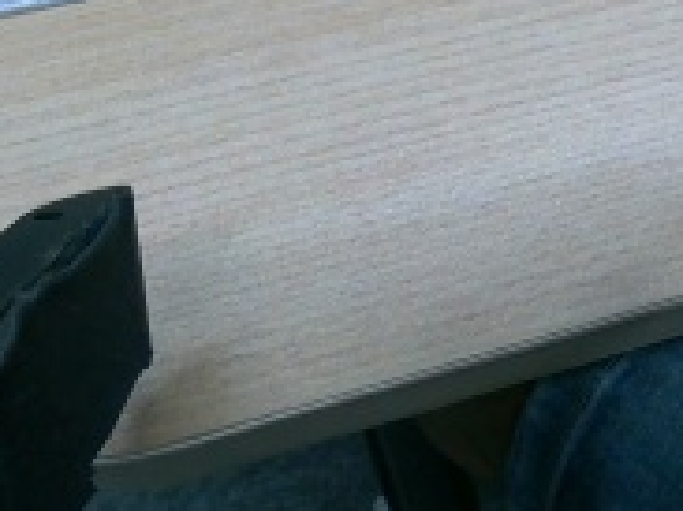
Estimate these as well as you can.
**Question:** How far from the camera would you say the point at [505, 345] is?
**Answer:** ~108 mm.

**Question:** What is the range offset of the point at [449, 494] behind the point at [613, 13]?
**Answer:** ~544 mm.

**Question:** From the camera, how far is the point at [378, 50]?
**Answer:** ~131 mm.

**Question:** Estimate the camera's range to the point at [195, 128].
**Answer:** ~126 mm.

